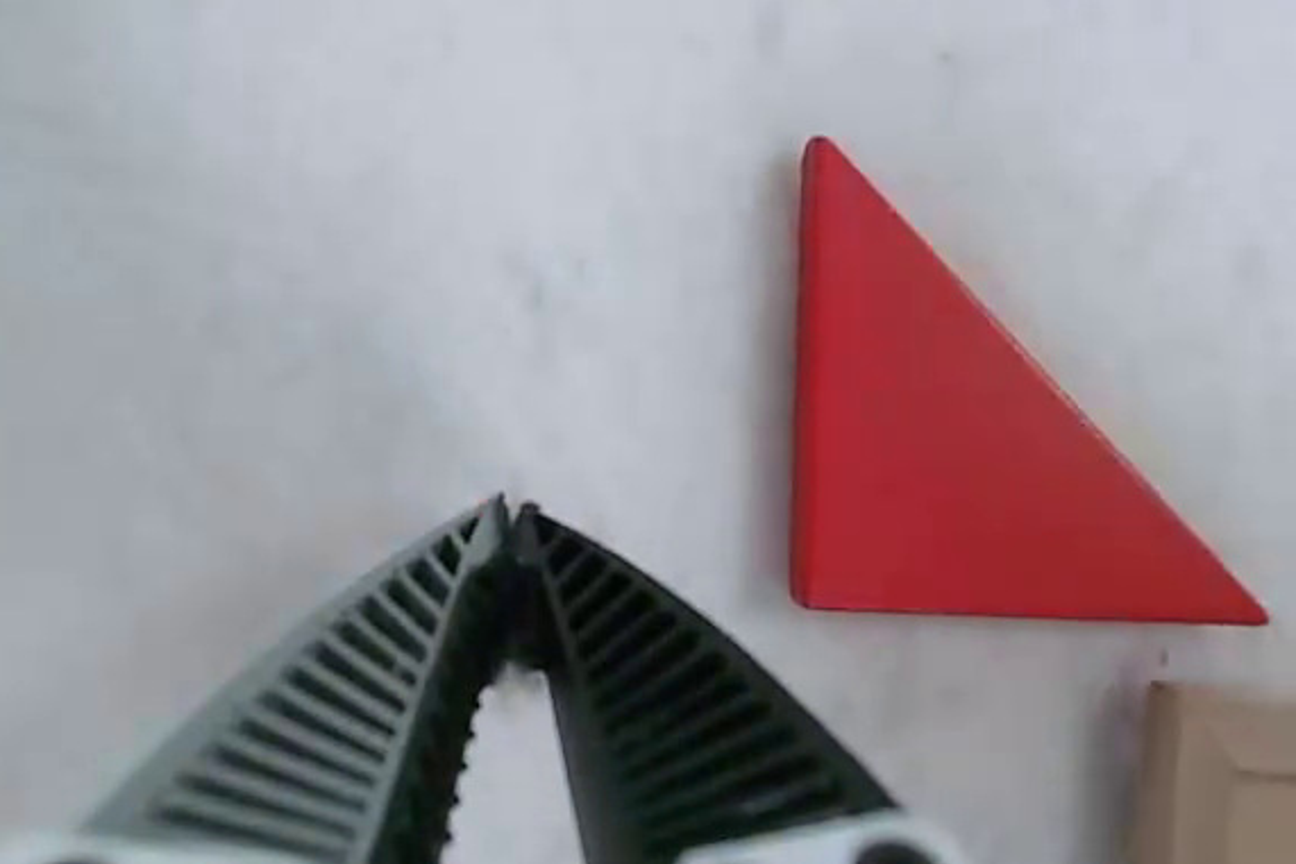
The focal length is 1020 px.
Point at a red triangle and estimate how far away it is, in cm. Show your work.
Position in the image: (933, 445)
Edge pixels: (799, 601), (1044, 375)
Apparent span = sqrt((1044 - 799)^2 + (601 - 375)^2) = 333 px
Real span ≈ 4.6 cm
Depth = focal length * real span / apparent span = 1020 * 4.6 / 333 = 14.1 cm
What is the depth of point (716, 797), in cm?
8.5
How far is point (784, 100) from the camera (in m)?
0.153
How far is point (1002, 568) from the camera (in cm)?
14.0
